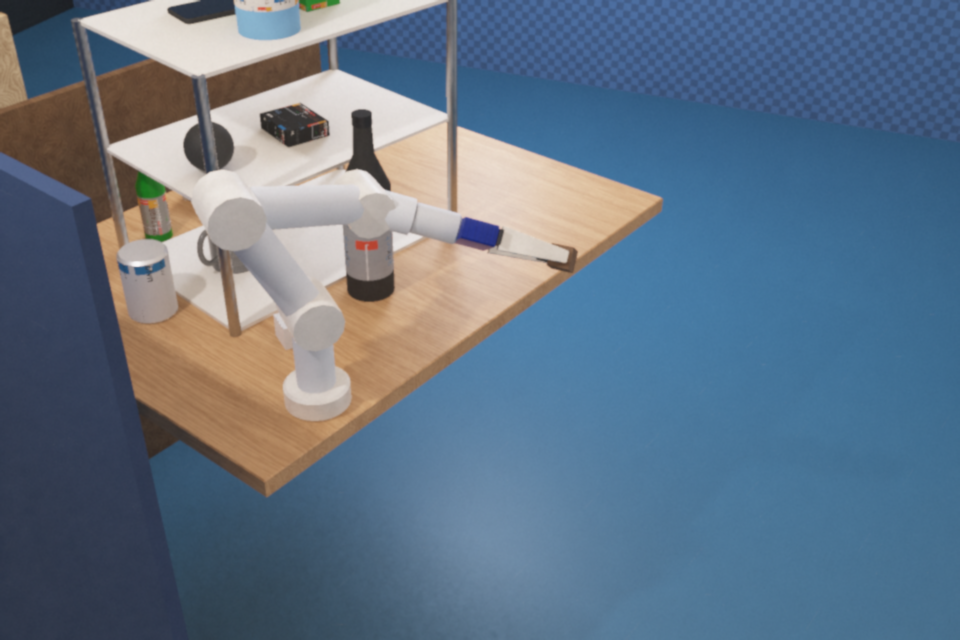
### Compare the depth of the ball at [221, 146] and the bottle at [153, 208]; which is closer to the camera? Answer in a sentence.
It looks like the ball is nearer.

### How far from the can at [147, 281] is the bottle at [153, 208], in meters? Answer in a sentence.
I get 0.25 metres.

### is the box at [294, 124] further away than 3 metres from cam
(yes/no)
no

### am i right that the spot at [402, 354] is further from camera than the spot at [669, 438]
(yes/no)
no

### Judging by depth only, is the can at [147, 281] nearer to the viewer than the spot at [676, 233]? (yes/no)
yes

